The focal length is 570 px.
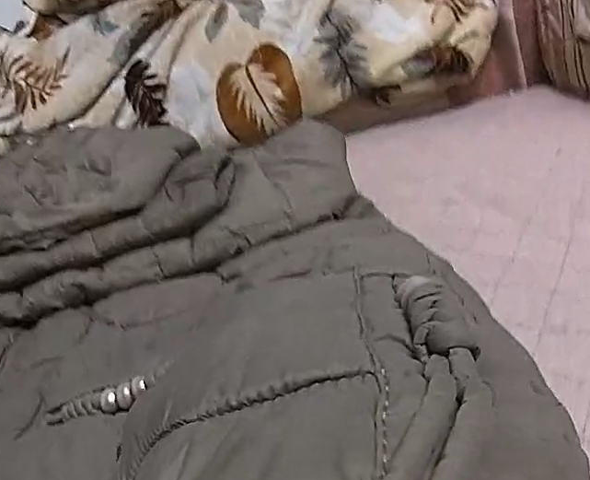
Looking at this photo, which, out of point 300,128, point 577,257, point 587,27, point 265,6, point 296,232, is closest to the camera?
point 577,257

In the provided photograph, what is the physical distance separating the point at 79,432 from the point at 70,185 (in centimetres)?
28.6

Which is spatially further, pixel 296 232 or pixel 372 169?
pixel 372 169

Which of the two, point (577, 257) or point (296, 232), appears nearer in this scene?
point (577, 257)

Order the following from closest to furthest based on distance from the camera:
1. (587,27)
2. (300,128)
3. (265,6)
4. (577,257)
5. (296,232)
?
(577,257) < (296,232) < (300,128) < (587,27) < (265,6)

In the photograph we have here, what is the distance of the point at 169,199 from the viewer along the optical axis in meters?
0.421

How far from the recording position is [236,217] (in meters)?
0.400

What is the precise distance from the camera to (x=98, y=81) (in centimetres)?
72.2

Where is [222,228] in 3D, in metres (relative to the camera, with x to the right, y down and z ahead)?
(-0.050, -0.008, 0.394)

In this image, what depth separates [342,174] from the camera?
0.444m

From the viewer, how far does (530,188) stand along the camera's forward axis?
1.425 ft

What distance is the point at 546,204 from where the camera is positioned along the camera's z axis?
400 mm

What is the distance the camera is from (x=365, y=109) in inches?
28.75

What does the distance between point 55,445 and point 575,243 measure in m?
0.329

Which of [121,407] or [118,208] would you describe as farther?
[118,208]

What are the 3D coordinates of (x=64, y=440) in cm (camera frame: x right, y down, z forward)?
(-10.4, 9.0, 22.9)

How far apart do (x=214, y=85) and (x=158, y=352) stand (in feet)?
1.663

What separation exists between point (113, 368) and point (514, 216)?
29.4cm

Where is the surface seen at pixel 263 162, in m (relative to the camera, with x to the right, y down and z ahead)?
(-0.025, -0.066, 0.483)

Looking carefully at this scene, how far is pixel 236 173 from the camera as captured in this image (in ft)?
1.519

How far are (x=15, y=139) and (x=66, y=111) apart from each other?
8.1 centimetres

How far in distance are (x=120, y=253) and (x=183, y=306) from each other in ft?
0.340

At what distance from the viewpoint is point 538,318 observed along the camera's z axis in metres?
0.280
